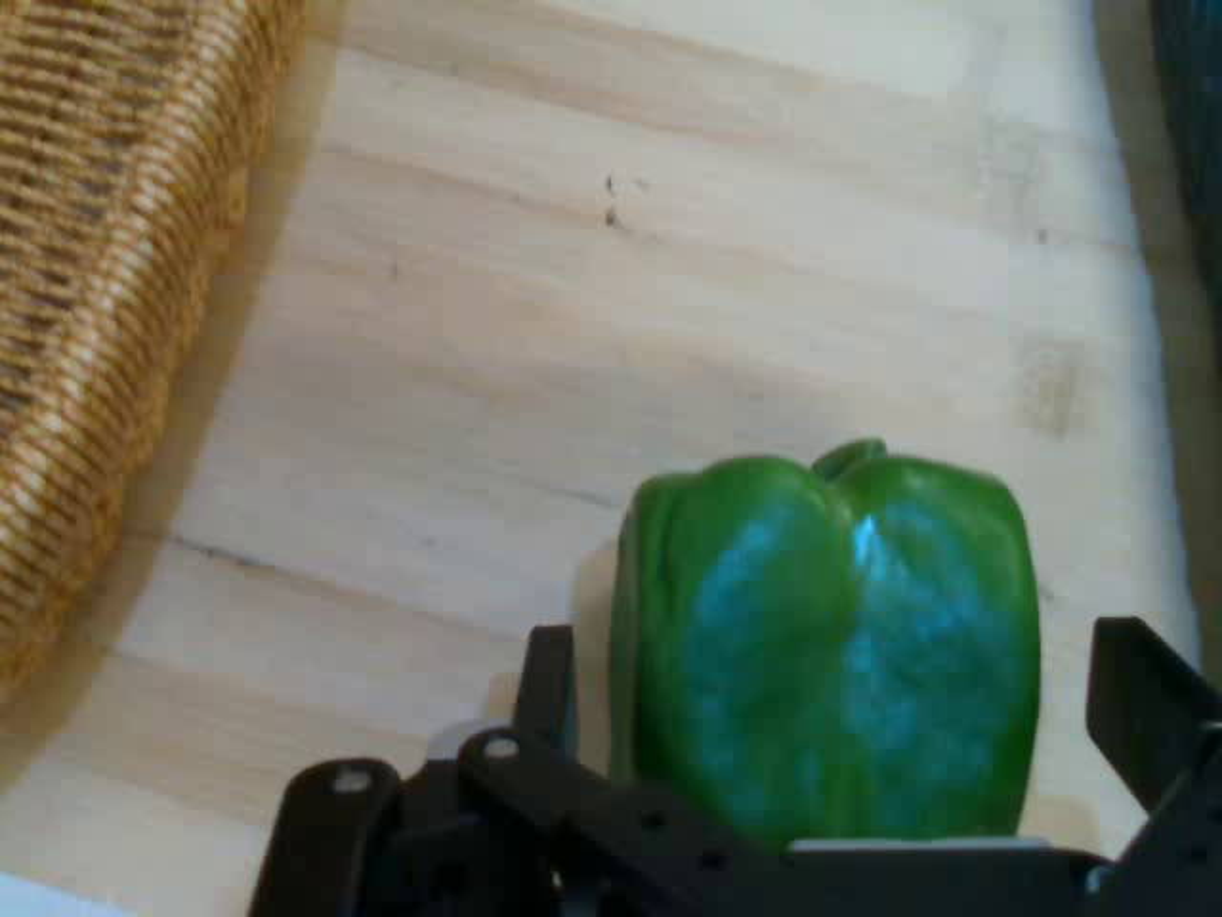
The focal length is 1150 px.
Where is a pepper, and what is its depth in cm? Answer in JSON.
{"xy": [829, 640], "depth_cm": 17.8}
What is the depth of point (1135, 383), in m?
0.240
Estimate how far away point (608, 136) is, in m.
0.259
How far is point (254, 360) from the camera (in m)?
0.243
